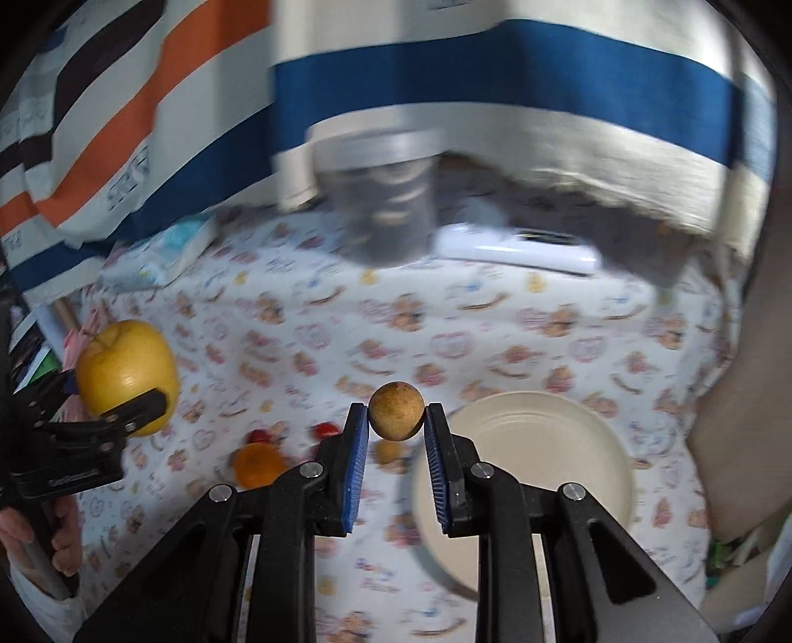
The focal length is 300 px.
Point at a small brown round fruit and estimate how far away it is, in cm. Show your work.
Location: (397, 402)
Edges: (396, 382), (396, 441)
Apparent span = 441 - 382 = 59 px
Real span: about 2.4 cm
Distance from the camera = focal length * real span / apparent span = 300 * 2.4 / 59 = 12.2 cm
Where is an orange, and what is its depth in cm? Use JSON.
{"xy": [260, 463], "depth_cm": 22.4}
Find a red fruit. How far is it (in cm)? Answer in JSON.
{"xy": [260, 434], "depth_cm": 26.7}
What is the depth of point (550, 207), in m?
0.29
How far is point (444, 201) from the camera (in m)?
0.31
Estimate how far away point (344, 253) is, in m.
0.27
